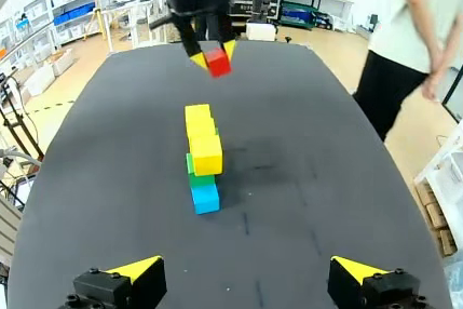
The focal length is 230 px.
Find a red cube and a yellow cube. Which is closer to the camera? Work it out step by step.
Red cube: at (218, 61), depth ≈ 29.4 cm
Yellow cube: at (206, 147), depth ≈ 23.0 cm
Compare the depths: 23.0 < 29.4
Closer: yellow cube
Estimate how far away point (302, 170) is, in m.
0.342
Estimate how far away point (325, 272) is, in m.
0.251
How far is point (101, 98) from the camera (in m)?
0.414
